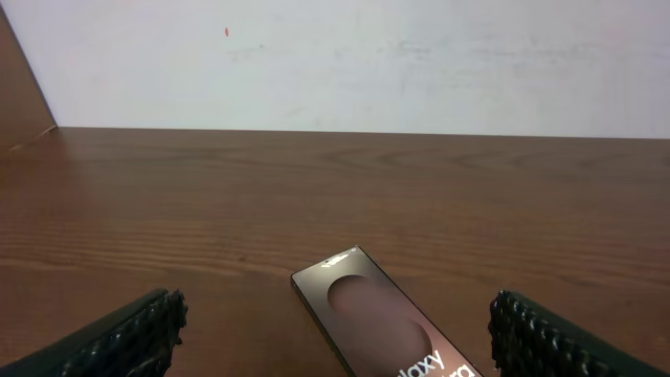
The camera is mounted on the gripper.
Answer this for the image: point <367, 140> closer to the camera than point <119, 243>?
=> no
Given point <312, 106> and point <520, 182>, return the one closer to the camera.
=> point <520, 182>
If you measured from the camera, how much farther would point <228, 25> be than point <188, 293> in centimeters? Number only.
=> 23.0
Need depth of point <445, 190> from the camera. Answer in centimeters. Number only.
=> 45.6
